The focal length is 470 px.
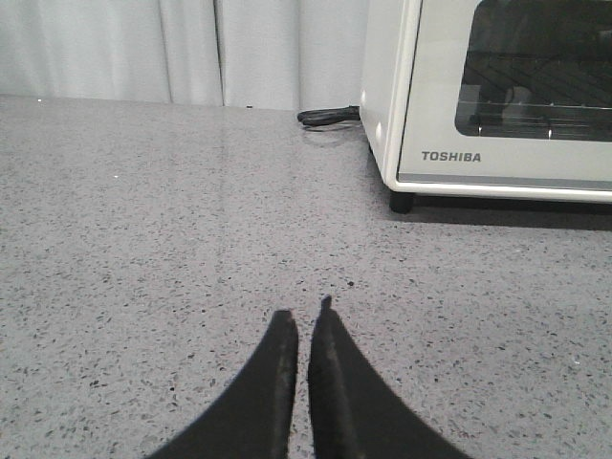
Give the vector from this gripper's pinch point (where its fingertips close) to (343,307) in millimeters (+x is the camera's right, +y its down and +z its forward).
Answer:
(21, 20, 141)

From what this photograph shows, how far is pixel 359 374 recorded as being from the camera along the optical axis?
0.274 feet

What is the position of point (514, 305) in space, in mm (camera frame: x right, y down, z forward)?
(115, 53, 263)

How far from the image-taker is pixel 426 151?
325 mm

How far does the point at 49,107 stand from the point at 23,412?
0.520 meters

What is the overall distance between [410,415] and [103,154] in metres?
0.455

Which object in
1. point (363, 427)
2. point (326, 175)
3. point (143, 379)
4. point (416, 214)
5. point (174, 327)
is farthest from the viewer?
point (326, 175)

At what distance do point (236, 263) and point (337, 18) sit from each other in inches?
17.30

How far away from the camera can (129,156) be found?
1.513 feet

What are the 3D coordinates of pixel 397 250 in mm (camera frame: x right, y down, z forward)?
(61, 26, 314)

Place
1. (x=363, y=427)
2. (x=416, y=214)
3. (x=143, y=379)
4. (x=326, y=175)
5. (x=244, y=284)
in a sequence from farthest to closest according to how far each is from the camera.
(x=326, y=175), (x=416, y=214), (x=244, y=284), (x=143, y=379), (x=363, y=427)

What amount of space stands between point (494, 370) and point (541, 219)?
182 millimetres

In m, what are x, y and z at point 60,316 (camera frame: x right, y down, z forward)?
(-0.127, 0.055, 0.245)

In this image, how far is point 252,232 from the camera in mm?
330

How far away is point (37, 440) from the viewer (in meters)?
0.181

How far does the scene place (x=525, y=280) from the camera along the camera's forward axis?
0.936ft

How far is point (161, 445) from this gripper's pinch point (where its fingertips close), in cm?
10.1

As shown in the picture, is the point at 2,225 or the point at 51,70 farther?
the point at 51,70

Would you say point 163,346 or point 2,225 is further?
point 2,225

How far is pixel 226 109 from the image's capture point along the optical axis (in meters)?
0.638

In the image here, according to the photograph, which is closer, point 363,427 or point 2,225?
point 363,427

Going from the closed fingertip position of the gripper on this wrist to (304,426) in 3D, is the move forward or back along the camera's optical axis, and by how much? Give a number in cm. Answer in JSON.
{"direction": "forward", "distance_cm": 7.8}

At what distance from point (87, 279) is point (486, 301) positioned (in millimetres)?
228

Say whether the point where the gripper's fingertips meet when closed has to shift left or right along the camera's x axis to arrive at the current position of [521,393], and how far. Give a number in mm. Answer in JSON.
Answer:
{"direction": "right", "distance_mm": 94}

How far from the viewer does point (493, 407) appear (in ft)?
0.658

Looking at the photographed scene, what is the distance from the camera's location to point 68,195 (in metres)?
0.375

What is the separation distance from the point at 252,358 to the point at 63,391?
0.156 meters
